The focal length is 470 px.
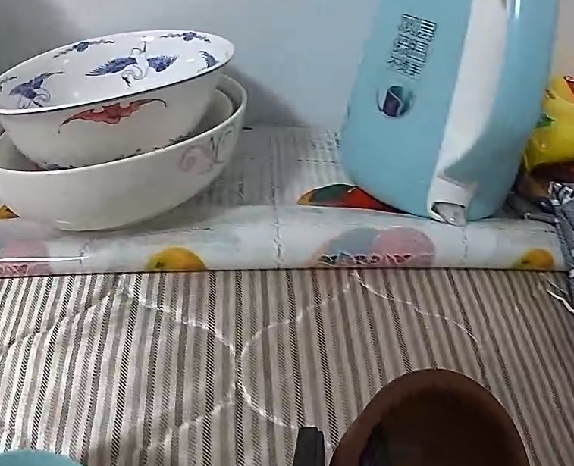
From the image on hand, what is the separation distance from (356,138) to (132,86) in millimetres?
192

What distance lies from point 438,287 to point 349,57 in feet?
0.773

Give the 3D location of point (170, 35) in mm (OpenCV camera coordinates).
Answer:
(-99, -168, 360)

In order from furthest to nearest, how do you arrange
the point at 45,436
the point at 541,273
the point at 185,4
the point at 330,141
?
the point at 330,141
the point at 185,4
the point at 541,273
the point at 45,436

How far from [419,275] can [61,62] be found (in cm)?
33.1

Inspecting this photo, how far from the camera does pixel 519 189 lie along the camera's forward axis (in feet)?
1.224

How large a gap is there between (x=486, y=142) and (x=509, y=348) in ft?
0.426

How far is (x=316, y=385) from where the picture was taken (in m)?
0.236

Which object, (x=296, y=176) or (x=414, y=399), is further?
(x=296, y=176)

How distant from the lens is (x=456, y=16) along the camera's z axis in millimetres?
257

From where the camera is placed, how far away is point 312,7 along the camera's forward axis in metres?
0.379

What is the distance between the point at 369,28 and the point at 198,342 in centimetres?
31.1

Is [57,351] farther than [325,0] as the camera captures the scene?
No

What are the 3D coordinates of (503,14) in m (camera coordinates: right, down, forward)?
(0.119, -0.134, 0.229)

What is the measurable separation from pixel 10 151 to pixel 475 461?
31.4 cm

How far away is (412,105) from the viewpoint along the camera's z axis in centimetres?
29.5

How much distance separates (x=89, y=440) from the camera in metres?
0.202

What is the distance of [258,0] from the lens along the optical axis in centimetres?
37.1

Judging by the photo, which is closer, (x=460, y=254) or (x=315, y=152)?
(x=460, y=254)

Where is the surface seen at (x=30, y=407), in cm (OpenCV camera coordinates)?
(-14.2, 8.6, 21.2)

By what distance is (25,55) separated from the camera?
0.364 meters

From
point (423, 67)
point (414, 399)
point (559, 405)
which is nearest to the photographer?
point (414, 399)

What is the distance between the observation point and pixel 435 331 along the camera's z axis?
0.886 feet
